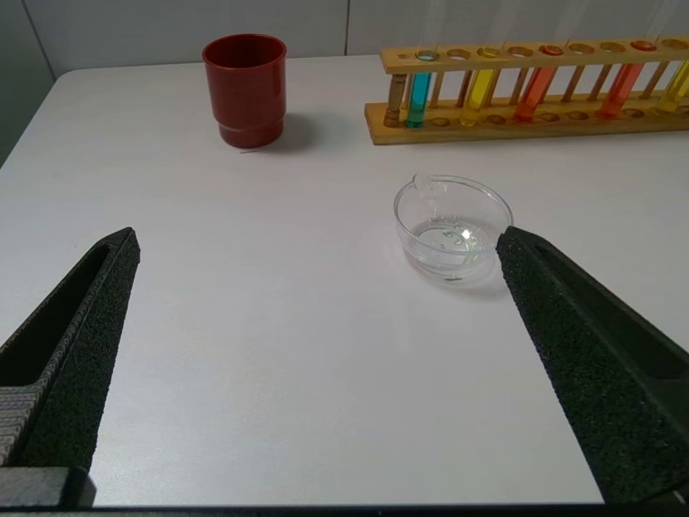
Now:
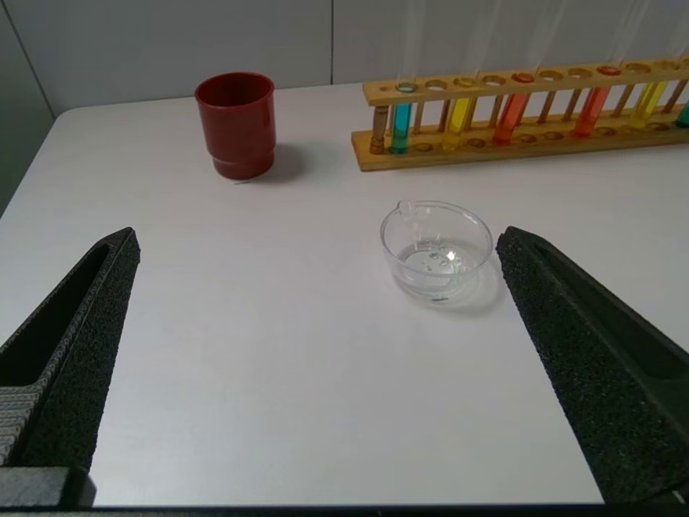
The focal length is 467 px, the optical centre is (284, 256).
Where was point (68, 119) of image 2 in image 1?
[69, 80]
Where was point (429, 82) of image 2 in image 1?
[451, 51]
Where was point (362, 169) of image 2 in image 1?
[375, 142]
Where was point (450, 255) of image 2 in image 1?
[466, 234]
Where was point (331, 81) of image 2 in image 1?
[345, 51]
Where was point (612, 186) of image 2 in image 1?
[638, 170]
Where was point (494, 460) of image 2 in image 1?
[507, 449]
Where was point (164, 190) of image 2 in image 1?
[167, 156]
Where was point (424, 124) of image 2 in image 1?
[443, 98]
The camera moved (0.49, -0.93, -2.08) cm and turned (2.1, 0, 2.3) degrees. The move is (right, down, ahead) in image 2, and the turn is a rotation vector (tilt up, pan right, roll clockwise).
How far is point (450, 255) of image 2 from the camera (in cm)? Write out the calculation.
Match in image 1: (466, 234)
Lens distortion: small
Without the rotation = (466, 234) rotated by (-2.1, 0, -2.3) degrees = (465, 244)
Parallax in x = 465 - 450 = 15 px
Pixels from centre = 465 - 284 = 181 px
Depth = (focal length · move right - pixels from centre · move ahead) / parallax = (467 · 0.49 - 181 · (-2.08)) / 15 = (228.83 - (-376.48)) / 15 = 605.31 / 15 = 40.4 cm
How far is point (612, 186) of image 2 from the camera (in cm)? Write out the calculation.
Match in image 1: (638, 170)
Lens distortion: small
Without the rotation = (638, 170) rotated by (-2.1, 0, -2.3) degrees = (632, 174)
Parallax in x = 632 - 612 = 20 px
Pixels from centre = 632 - 284 = 348 px
Depth = (focal length · move right - pixels from centre · move ahead) / parallax = (467 · 0.49 - 348 · (-2.08)) / 20 = (228.83 - (-723.84)) / 20 = 952.67 / 20 = 47.6 cm
